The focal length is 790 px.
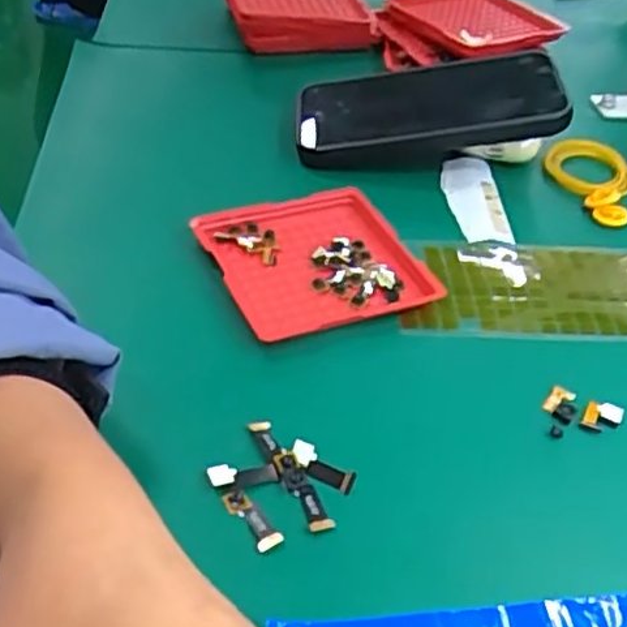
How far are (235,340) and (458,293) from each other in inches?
4.73

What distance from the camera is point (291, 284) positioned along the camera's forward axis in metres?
0.399

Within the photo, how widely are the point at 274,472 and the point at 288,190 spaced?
0.206 meters

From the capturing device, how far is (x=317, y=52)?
22.61 inches

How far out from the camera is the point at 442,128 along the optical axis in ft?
1.520

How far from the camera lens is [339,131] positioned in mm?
477

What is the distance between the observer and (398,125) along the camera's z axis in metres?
0.466

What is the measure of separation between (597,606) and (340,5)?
1.600 ft

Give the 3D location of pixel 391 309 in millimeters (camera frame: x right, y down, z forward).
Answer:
(38, -2, 388)

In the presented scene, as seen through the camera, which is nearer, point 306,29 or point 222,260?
point 222,260

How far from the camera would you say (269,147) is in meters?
0.498

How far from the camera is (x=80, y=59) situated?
1.803ft

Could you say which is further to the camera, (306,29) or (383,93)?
(306,29)

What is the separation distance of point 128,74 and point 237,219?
0.190 meters

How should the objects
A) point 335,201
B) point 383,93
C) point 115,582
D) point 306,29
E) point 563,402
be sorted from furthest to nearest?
point 306,29 → point 383,93 → point 335,201 → point 563,402 → point 115,582

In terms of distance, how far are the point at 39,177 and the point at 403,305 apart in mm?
241

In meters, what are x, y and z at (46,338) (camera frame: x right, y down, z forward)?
(-0.089, 0.008, 0.262)

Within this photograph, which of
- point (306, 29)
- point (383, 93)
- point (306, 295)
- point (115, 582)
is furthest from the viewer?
point (306, 29)

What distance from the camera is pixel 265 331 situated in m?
0.373

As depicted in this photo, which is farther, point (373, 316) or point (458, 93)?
point (458, 93)

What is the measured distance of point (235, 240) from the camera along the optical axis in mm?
411

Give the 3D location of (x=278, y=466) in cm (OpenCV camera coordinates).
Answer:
(-1.4, 6.0, 31.0)

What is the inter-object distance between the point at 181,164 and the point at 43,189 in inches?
3.28
